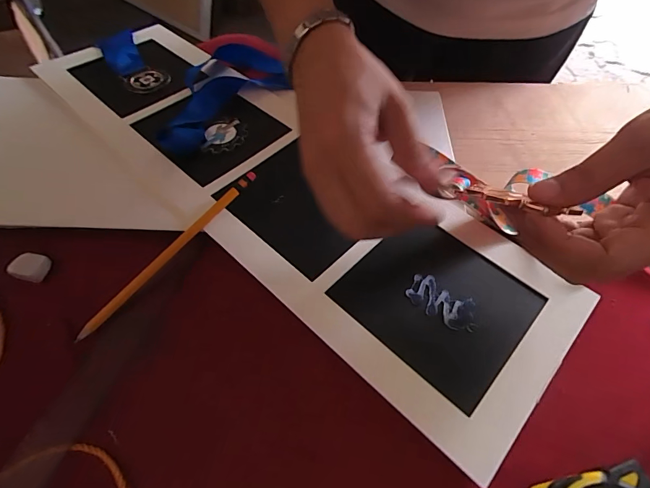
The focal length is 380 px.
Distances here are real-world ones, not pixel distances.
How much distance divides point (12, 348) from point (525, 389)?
332mm

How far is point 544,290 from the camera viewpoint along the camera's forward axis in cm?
26.1

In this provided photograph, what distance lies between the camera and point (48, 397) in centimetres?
24.2

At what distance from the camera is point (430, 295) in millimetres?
262

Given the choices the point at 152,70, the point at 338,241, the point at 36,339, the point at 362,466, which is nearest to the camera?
the point at 362,466

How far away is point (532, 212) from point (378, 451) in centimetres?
16.5

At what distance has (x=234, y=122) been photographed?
37.0 centimetres

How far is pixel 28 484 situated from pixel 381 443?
19.7 centimetres

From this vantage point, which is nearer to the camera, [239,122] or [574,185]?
[574,185]

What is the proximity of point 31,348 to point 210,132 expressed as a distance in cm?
21.9

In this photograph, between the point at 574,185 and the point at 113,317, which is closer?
the point at 574,185

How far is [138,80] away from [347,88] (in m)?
0.309

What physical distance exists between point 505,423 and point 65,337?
0.288 m

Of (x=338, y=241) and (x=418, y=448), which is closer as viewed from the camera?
(x=418, y=448)

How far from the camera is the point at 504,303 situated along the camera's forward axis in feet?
0.847

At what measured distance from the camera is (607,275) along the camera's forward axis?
0.184 m

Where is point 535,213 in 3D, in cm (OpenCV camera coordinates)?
(11.6, -1.7, 20.3)

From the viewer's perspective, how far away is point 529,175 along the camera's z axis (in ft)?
0.986

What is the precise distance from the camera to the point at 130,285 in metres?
0.275

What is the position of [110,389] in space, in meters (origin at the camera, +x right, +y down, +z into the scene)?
(-0.135, 0.092, 0.247)

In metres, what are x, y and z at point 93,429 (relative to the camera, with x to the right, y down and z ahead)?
(-0.138, 0.111, 0.234)

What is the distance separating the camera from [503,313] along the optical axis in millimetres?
254

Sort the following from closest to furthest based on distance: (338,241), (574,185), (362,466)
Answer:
1. (574,185)
2. (362,466)
3. (338,241)
